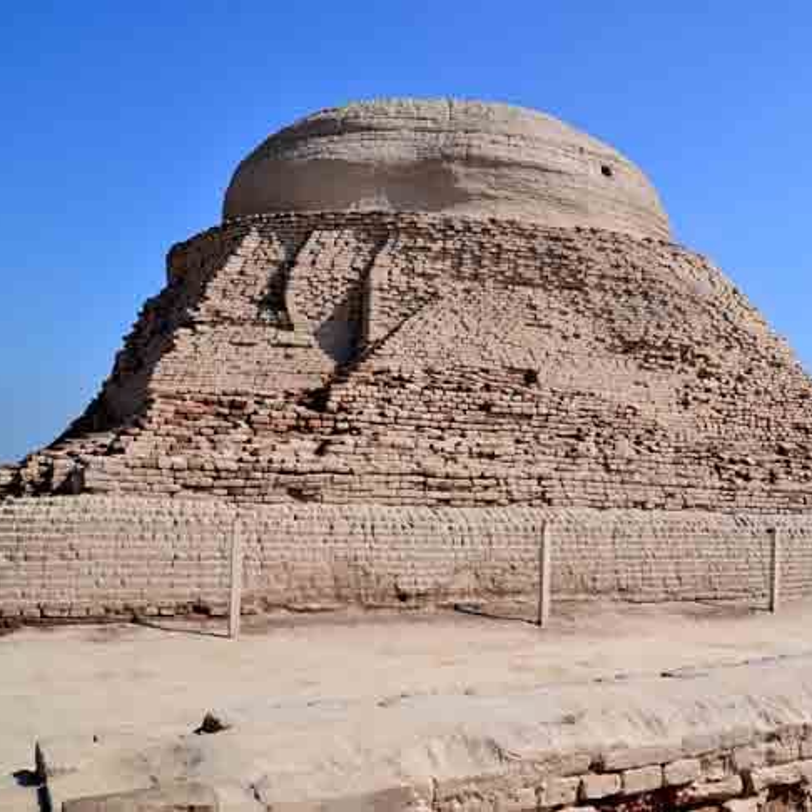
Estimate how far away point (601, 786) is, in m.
3.643
